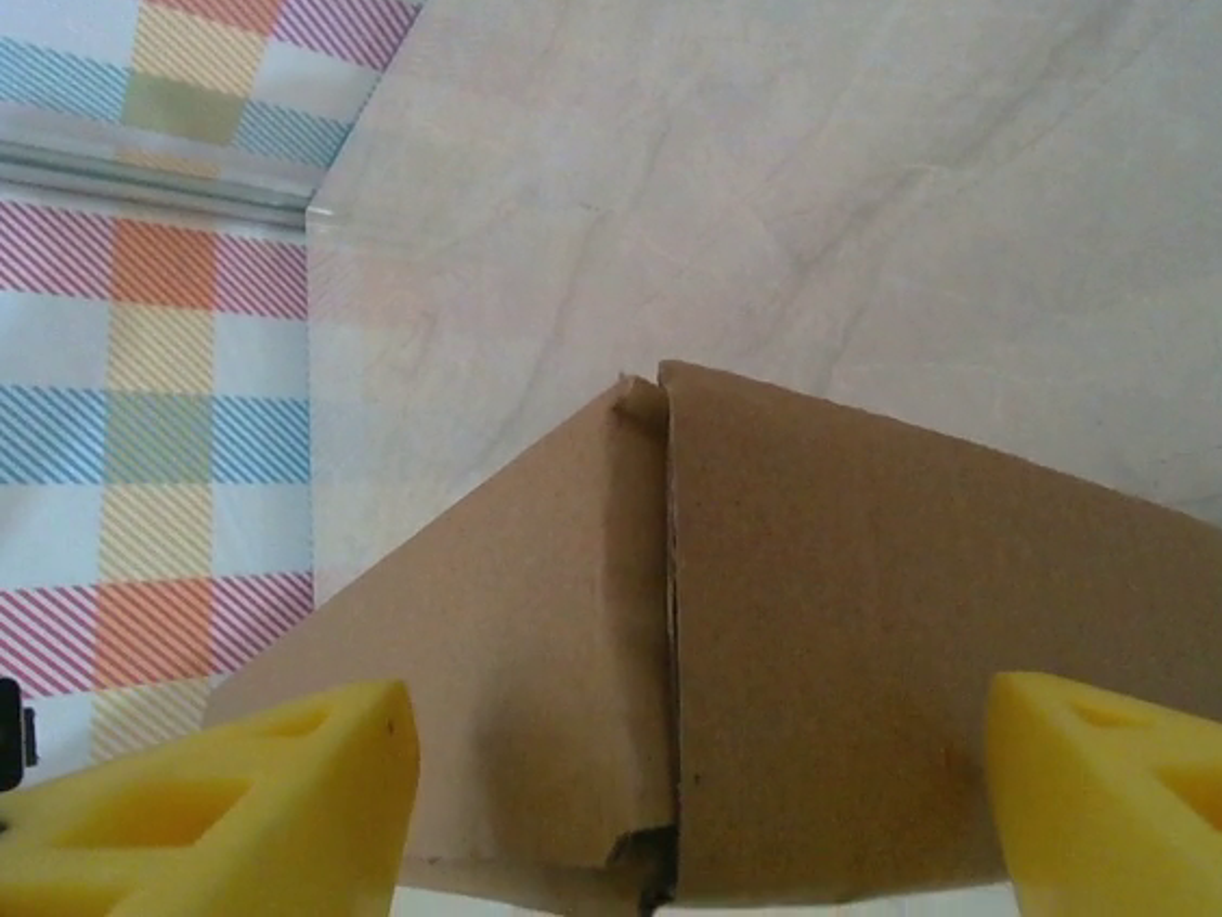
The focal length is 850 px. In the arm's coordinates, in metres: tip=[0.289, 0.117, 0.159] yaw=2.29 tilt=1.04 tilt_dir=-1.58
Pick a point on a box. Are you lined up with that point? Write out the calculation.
Box: at (700, 644)
Where the gripper would land if lowered straight down: (696, 720)
Offset right in the picture ≈ 0.011 m
Offset up in the picture ≈ 0.009 m
Picture right, in the arm's axes = (cos(yaw), sin(yaw)) = (cos(2.29), sin(2.29)) = (-0.659, 0.752)
Picture up, in the arm's axes = (-sin(yaw), cos(yaw)) = (-0.752, -0.659)
Move = offset right * picture right + offset up * picture up = 0.011 * (-0.659, 0.752) + 0.009 * (-0.752, -0.659) = (-0.014, 0.002) m
New position = tip + move = (0.289, 0.117) + (-0.014, 0.002) = (0.275, 0.119) m
Distance to move = sqrt((-0.014)^2 + 0.002^2) = 0.014 m
Lined up (within 0.02 m)? 0.014 < 0.02, so yes
